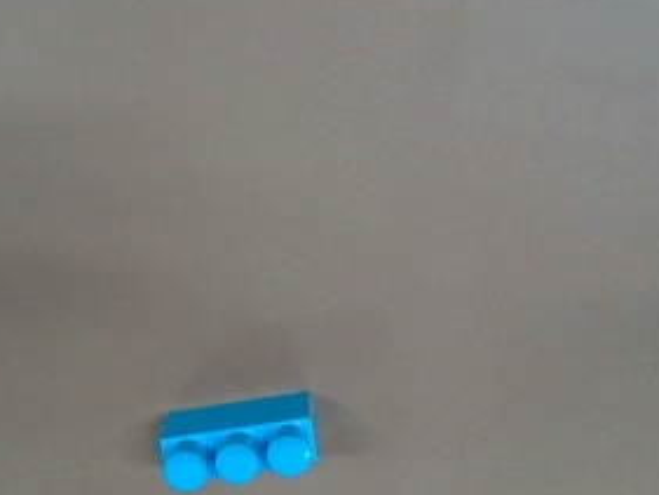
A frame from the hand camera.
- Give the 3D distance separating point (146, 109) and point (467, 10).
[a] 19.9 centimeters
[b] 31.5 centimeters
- a
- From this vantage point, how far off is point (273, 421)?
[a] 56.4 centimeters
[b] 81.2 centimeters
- a
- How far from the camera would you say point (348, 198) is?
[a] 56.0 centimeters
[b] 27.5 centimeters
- a
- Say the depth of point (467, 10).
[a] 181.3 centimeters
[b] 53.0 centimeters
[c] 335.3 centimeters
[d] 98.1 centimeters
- b
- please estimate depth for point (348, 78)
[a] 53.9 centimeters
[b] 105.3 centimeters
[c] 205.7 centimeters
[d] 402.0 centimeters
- a
